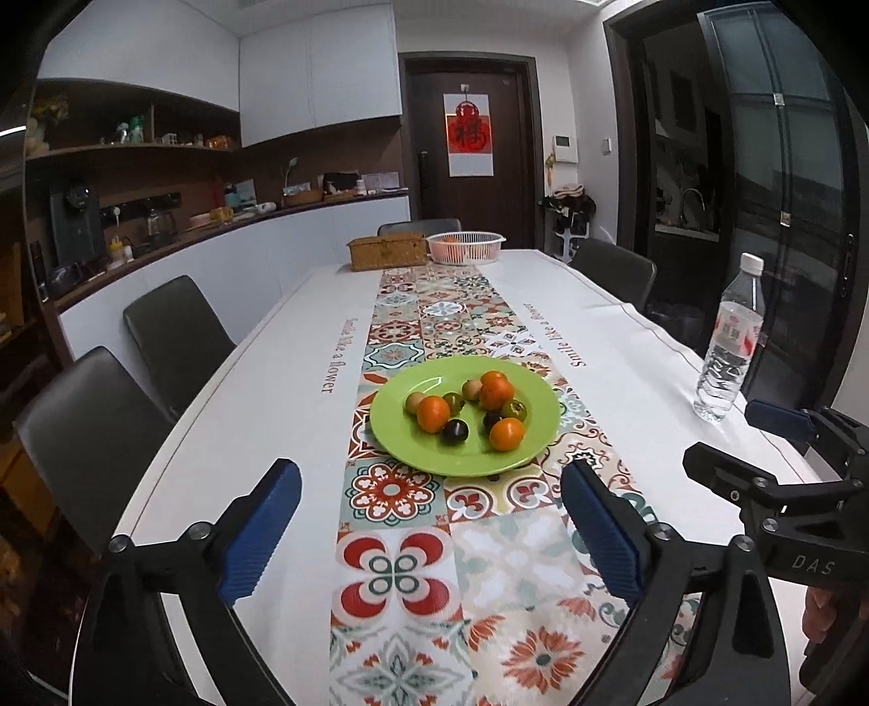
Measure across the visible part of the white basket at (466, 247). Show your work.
Real span: about 23.6 cm
Edges: (428, 248), (501, 248)
Apparent span = 501 - 428 = 73 px
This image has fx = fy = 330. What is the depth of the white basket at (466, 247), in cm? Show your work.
Distance = focal length * real span / apparent span = 330 * 23.6 / 73 = 106.7 cm
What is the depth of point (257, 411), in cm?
42.2
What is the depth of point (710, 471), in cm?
10.2
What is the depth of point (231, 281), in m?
1.311
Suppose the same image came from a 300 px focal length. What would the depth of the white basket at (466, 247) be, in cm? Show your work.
Distance = focal length * real span / apparent span = 300 * 23.6 / 73 = 97.0 cm
